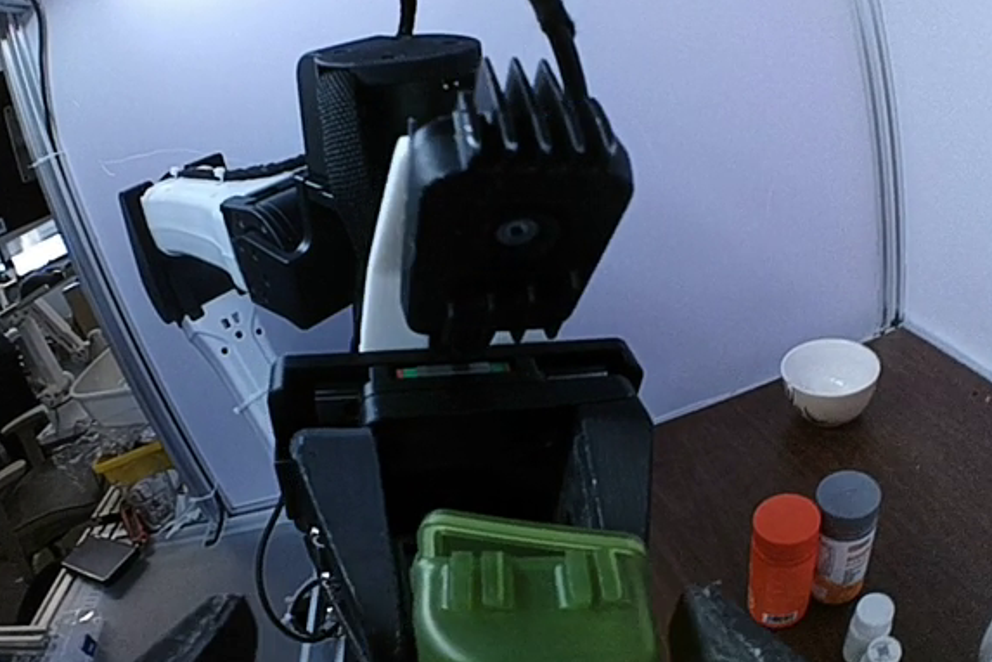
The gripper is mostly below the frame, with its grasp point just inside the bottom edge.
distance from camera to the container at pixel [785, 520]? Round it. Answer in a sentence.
The distance from the camera to the container at pixel [785, 520] is 0.35 meters.

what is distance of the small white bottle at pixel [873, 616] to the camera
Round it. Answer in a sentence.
The distance from the camera to the small white bottle at pixel [873, 616] comes out to 0.30 meters.

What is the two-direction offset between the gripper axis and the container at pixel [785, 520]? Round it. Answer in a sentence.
To center the container at pixel [785, 520] on the tool axis, the gripper moves 0.23 meters to the right and 0.19 meters down.

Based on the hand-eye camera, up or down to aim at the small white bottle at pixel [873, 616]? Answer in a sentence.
For the jaws to point directly at the small white bottle at pixel [873, 616], the camera frame direction is down.

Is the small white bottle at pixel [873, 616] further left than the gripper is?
No

